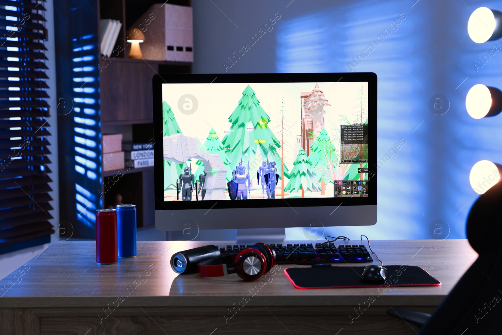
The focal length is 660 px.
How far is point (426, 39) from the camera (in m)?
2.758
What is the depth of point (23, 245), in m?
2.933
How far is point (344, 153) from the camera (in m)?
1.982
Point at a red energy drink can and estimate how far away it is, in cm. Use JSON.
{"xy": [106, 236], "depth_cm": 181.5}
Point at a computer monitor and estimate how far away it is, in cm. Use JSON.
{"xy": [264, 149], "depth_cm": 196.7}
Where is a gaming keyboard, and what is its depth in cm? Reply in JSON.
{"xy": [310, 252], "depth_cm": 184.4}
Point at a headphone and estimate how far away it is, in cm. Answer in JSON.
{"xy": [240, 263], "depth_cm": 169.2}
